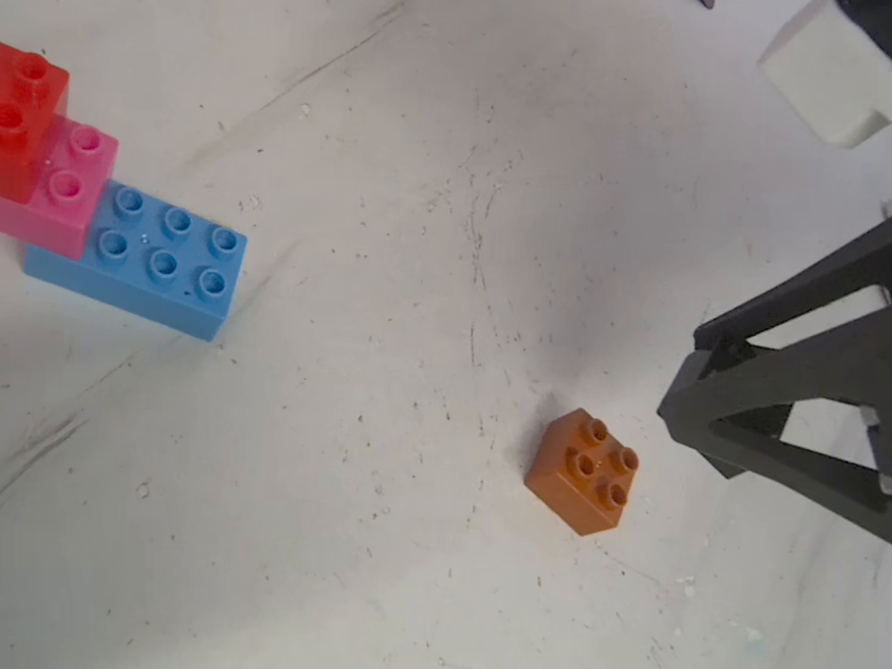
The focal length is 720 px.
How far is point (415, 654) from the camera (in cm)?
23.5
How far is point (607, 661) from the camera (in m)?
0.266
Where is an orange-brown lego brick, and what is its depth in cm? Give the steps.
Pixel: (583, 469)
Endpoints: (552, 510), (614, 441)
Span in the image = sqrt((614 - 552)**2 + (510 - 441)**2) = 93 px
Real span ~ 3.6 cm
Distance = focal length * real span / span in the image = 720 * 3.6 / 93 = 27.9 cm
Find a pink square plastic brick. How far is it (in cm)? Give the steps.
Pixel: (50, 221)
Endpoints: (19, 239), (64, 117)
Span in the image = sqrt((64 - 19)**2 + (239 - 117)**2) = 130 px
Real span ~ 3.6 cm
Distance = focal length * real span / span in the image = 720 * 3.6 / 130 = 19.9 cm
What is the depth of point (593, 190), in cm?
37.1
